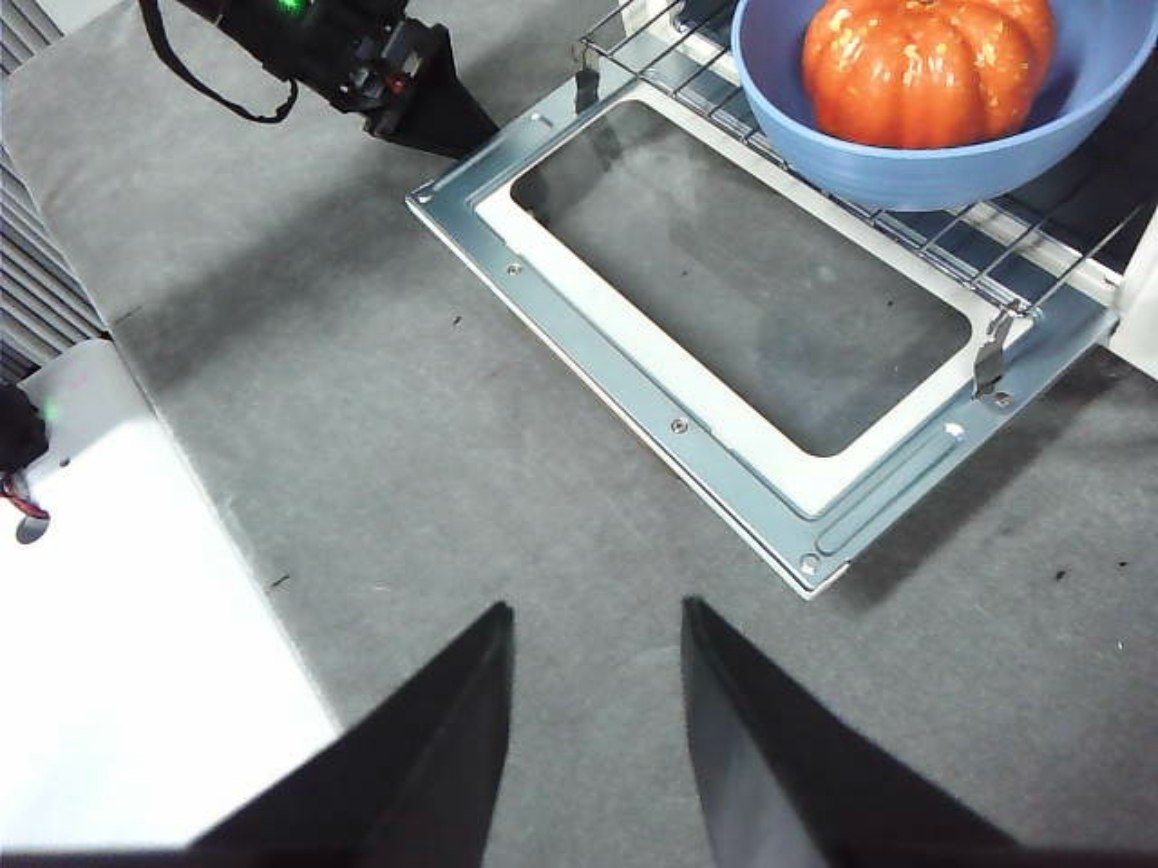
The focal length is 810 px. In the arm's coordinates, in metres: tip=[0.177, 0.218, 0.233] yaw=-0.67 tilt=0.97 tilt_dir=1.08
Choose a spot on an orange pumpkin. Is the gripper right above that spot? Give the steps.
Orange pumpkin: at (901, 73)
Where the gripper would land: (740, 822)
Gap right in the picture ≈ 0.086 m
Gap up in the picture ≈ 0.205 m
Picture right, in the arm's axes = (cos(yaw), sin(yaw)) = (cos(-0.67), sin(-0.67)) = (0.784, -0.621)
Picture up, in the arm's axes = (-sin(yaw), cos(yaw)) = (0.621, 0.784)
Move = gap right · picture right + gap up · picture up = 0.086 · (0.784, -0.621) + 0.205 · (0.621, 0.784) = (0.195, 0.107) m
Target = tip + move = (0.177, 0.218) + (0.195, 0.107) = (0.372, 0.325) m
Distance to move = √(0.195² + 0.107²) = 0.222 m
Lined up (within 0.02 m)? 0.222 ≥ 0.02, so no
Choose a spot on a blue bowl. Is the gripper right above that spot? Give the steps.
Blue bowl: at (1108, 37)
Where the gripper would land: (740, 822)
Gap right in the picture ≈ 0.152 m
Gap up in the picture ≈ 0.211 m
Picture right, in the arm's axes = (cos(yaw), sin(yaw)) = (cos(-0.67), sin(-0.67)) = (0.784, -0.621)
Picture up, in the arm's axes = (-sin(yaw), cos(yaw)) = (0.621, 0.784)
Move = gap right · picture right + gap up · picture up = 0.152 · (0.784, -0.621) + 0.211 · (0.621, 0.784) = (0.250, 0.071) m
Target = tip + move = (0.177, 0.218) + (0.250, 0.071) = (0.427, 0.289) m
Distance to move = √(0.250² + 0.071²) = 0.260 m
Lined up (within 0.02 m)? 0.260 ≥ 0.02, so no
